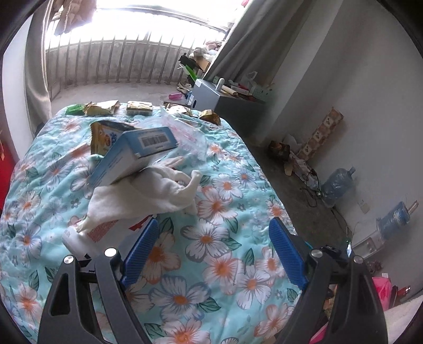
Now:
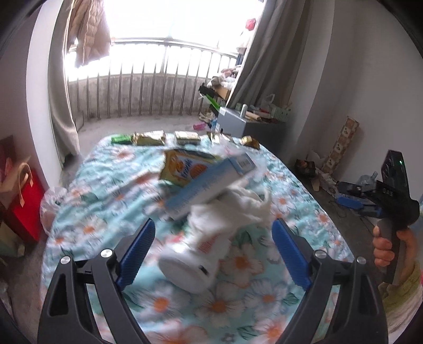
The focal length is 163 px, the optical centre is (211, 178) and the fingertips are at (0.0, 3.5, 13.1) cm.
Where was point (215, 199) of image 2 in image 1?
[124, 180]
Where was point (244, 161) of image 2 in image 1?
[156, 138]
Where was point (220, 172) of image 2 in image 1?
[120, 151]
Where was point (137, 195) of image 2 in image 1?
[70, 170]
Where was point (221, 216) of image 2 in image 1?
[121, 200]
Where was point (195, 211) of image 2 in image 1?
[96, 192]
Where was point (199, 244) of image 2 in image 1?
[89, 230]
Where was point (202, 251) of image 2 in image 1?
[91, 238]
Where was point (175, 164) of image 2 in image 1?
[103, 138]
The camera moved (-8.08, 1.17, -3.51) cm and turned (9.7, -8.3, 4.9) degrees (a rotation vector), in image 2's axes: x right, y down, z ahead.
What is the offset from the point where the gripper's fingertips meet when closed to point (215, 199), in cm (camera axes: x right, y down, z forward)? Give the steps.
In image 1: (124, 180)
Lens distortion: too large to triangulate
Depth by eye ≈ 21.6 cm
Right of the camera = (x − centre x) × depth / focal length = (215 − 211) × 21.6 / 163 = 0.5 cm
Down from the camera = (y − centre y) × depth / focal length = (199 − 178) × 21.6 / 163 = 2.8 cm
Offset = (right, down, depth) − fingertips = (0.5, 2.8, 21.6) − (0.0, 3.5, 13.1) = (0.5, -0.7, 8.5) cm
Would closing now pinch that exact spot? no
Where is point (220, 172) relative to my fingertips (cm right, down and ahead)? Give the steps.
In image 1: (120, 151)
Lens distortion: too large to triangulate
Depth by eye ≈ 18.9 cm
Right of the camera = (x − centre x) × depth / focal length = (220 − 211) × 18.9 / 163 = 1.0 cm
Down from the camera = (y − centre y) × depth / focal length = (172 − 178) × 18.9 / 163 = -0.7 cm
Offset = (right, down, depth) − fingertips = (1.0, -0.7, 18.9) − (0.0, 3.5, 13.1) = (1.0, -4.2, 5.8) cm
Would closing now pinch that exact spot? no
